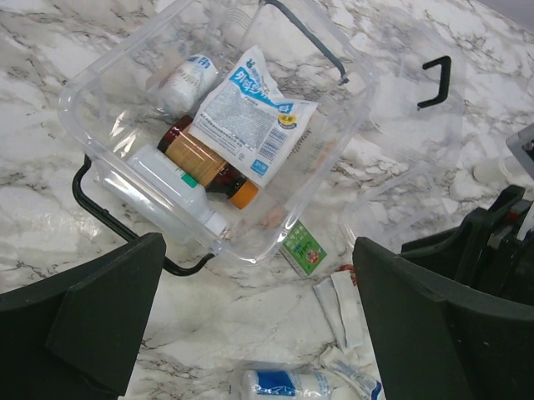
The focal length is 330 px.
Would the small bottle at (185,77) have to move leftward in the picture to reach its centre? No.
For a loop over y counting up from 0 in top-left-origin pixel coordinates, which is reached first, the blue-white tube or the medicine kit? The medicine kit.
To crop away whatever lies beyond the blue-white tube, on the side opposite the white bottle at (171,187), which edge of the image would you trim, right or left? Right.
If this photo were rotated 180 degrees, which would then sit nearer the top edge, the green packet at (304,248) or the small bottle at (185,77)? The green packet.
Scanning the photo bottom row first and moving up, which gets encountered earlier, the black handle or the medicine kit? The black handle.
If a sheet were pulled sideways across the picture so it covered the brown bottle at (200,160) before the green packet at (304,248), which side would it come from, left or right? Left.
